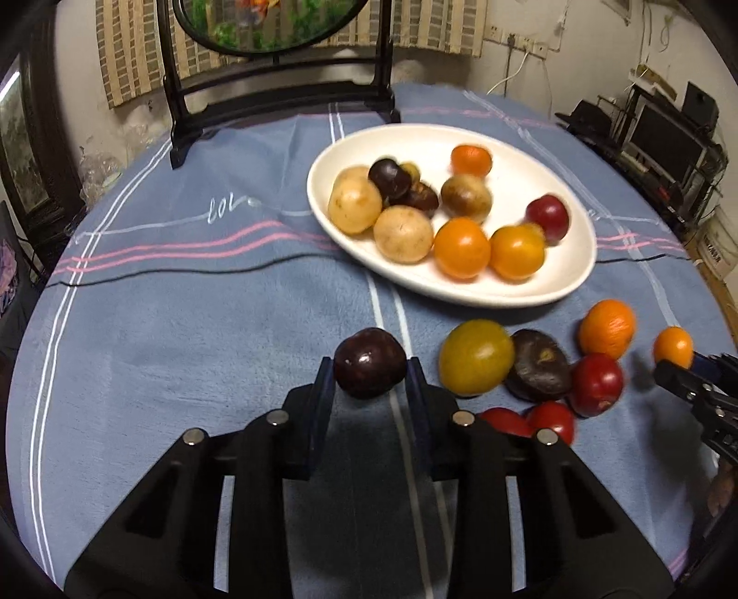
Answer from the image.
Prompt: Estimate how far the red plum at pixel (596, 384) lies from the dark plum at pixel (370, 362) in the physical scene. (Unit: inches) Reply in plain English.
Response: The actual distance between the dark plum at pixel (370, 362) and the red plum at pixel (596, 384) is close to 5.0 in.

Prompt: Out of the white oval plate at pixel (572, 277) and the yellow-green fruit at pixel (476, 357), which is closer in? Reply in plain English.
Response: Of the yellow-green fruit at pixel (476, 357) and the white oval plate at pixel (572, 277), the one nearer the lens is the yellow-green fruit.

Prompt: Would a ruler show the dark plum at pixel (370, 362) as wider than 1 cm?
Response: Yes

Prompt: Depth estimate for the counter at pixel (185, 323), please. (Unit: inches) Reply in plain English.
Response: Looking through the camera, the counter at pixel (185, 323) is about 6.3 in away.

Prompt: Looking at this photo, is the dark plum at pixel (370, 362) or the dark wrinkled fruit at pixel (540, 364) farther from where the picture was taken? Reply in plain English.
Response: Of the dark plum at pixel (370, 362) and the dark wrinkled fruit at pixel (540, 364), the more distant from the viewpoint is the dark wrinkled fruit.

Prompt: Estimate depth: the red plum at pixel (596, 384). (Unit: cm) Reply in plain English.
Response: The distance between the lens and the red plum at pixel (596, 384) is 11.3 cm.

